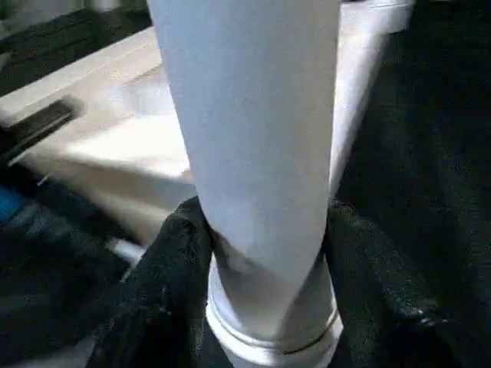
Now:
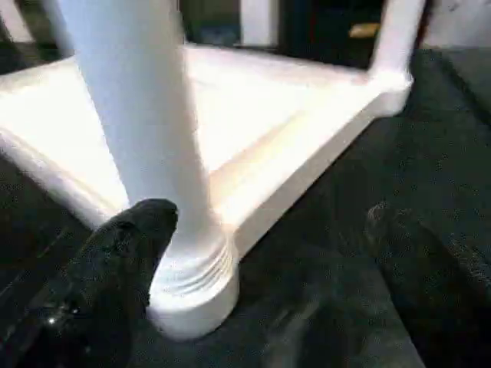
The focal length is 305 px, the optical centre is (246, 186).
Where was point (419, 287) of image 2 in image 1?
on the gripper
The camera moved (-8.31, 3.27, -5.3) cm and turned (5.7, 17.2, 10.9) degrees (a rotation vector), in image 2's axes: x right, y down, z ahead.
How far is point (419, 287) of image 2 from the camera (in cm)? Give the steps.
Match in image 1: it moves with the camera, so can't triangulate
Depth by eye ≈ 7.3 cm
